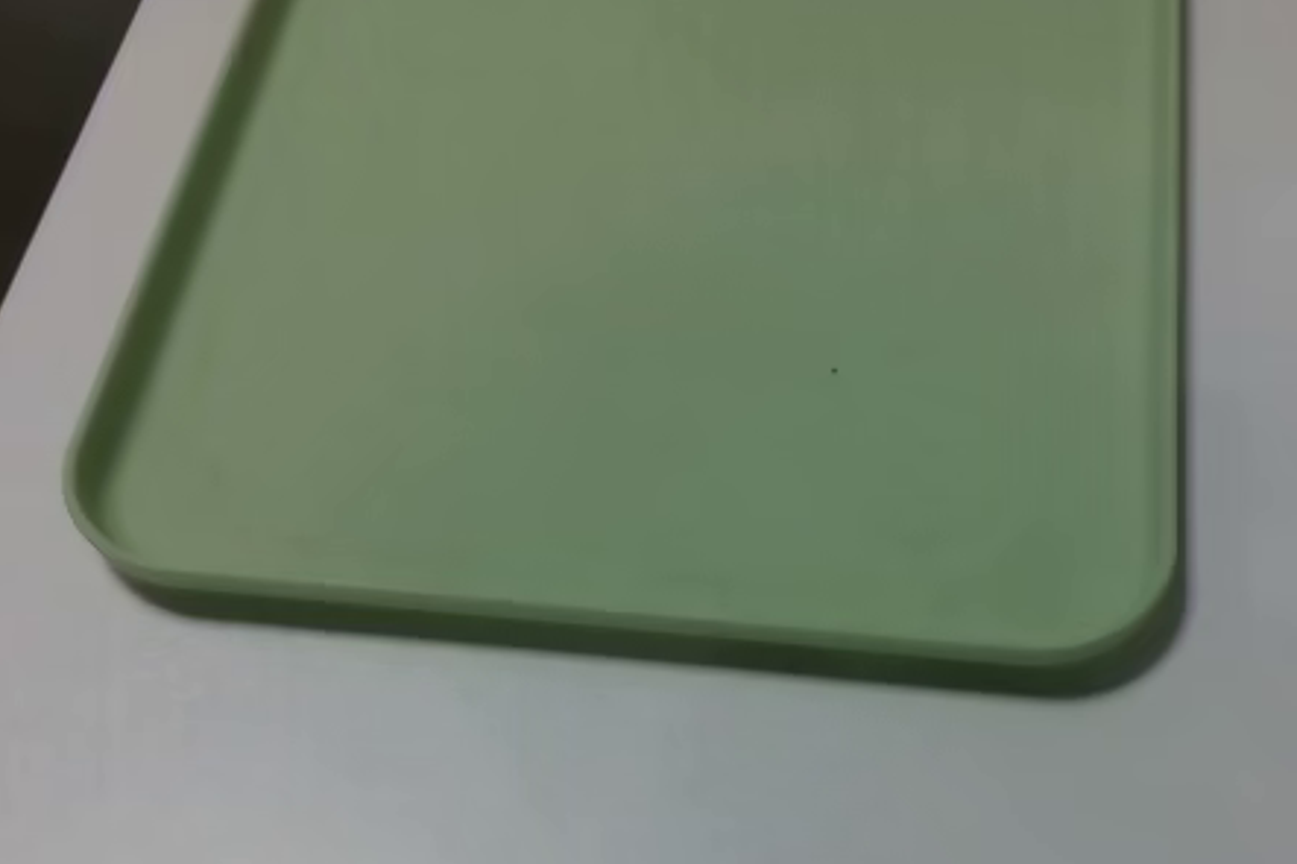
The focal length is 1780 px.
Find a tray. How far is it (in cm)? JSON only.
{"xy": [677, 282], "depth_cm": 46.9}
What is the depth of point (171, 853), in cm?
38.5
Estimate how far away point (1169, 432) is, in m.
0.440
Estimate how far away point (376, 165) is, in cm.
49.2
